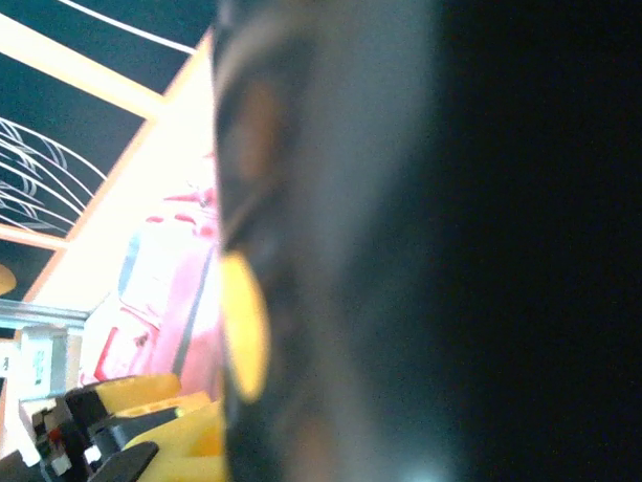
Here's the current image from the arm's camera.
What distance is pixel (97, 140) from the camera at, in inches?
Approximately 21.1 inches.
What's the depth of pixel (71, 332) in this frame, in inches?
Approximately 34.2 inches.
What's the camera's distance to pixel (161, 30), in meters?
Approximately 0.433 meters.
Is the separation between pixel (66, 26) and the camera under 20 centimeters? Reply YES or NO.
NO.
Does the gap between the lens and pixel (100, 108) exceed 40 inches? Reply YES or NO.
NO.
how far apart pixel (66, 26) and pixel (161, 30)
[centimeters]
Approximately 9.2 centimeters.
